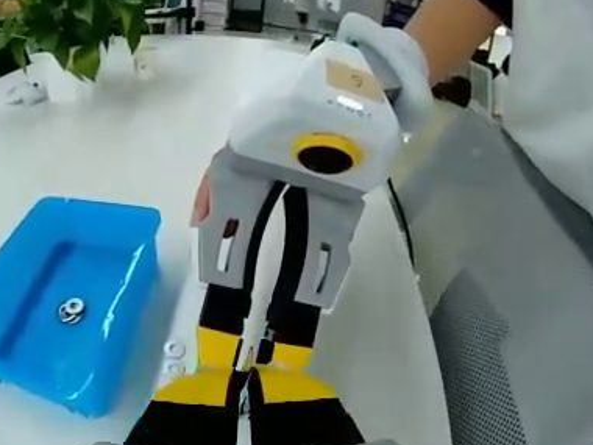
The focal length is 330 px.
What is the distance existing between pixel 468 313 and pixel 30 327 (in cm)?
39.9

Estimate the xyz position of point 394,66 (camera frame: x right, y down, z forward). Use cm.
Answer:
(4.7, -7.1, 13.6)

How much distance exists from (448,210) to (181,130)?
1.359ft

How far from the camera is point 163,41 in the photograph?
1.268m

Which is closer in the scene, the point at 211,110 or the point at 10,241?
the point at 10,241

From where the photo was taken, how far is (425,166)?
0.405m

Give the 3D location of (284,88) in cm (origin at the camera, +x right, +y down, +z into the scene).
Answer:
(-0.3, -4.8, 11.2)

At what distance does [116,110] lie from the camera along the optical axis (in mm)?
536

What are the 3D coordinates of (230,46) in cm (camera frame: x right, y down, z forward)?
(-26.7, -78.0, 128.5)

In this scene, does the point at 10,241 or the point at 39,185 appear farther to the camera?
the point at 39,185

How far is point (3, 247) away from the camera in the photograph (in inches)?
6.98

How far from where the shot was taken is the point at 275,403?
0.271ft

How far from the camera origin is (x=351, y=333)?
0.256 m

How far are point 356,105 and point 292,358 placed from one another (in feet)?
0.391

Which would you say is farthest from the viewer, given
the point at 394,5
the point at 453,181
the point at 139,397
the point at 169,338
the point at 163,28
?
the point at 394,5

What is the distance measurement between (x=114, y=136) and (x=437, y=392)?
53.3 centimetres

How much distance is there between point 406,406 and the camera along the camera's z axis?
0.209 metres

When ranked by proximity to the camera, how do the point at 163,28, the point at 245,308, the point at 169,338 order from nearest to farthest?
the point at 245,308
the point at 169,338
the point at 163,28

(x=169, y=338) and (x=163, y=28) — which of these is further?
(x=163, y=28)

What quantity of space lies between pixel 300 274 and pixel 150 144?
15.01 inches

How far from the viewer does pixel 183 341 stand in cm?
22.1

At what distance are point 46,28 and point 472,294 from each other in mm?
758

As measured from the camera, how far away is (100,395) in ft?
0.487
